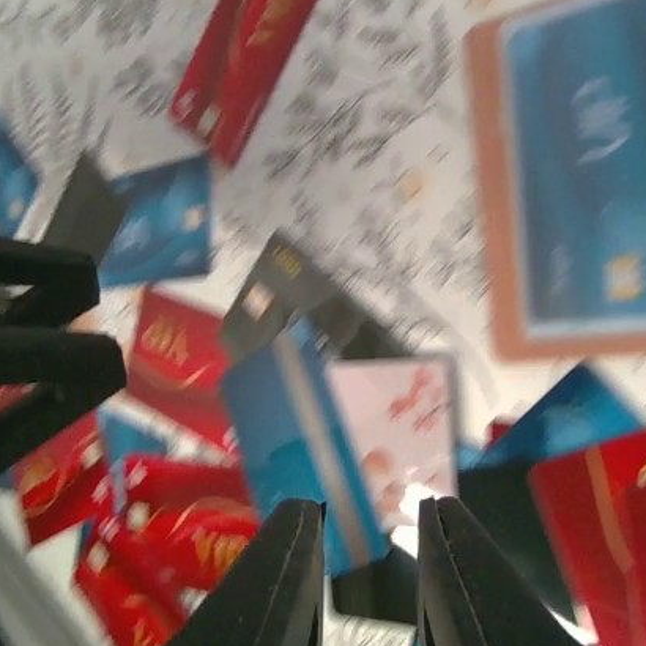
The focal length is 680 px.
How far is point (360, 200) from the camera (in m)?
0.240
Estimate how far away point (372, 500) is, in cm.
22.5
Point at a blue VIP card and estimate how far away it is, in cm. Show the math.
Location: (159, 246)
Edge pixels: (155, 169), (155, 279)
Apparent size = 279 - 169 = 110 px
True size ≈ 5.0 cm
Depth = focal length × true size / apparent size = 680 × 5.0 / 110 = 30.9 cm
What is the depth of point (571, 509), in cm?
18.8
